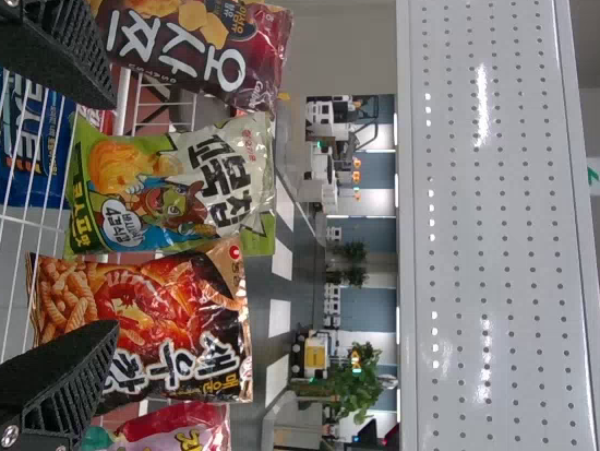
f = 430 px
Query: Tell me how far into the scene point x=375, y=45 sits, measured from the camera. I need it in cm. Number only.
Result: 203.9
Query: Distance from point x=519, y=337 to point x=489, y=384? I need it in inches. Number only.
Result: 2.2
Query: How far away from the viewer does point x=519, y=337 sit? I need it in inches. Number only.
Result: 16.9
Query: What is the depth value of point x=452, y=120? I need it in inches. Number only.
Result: 18.7
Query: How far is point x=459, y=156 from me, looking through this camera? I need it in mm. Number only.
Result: 467
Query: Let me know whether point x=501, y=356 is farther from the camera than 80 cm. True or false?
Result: False.
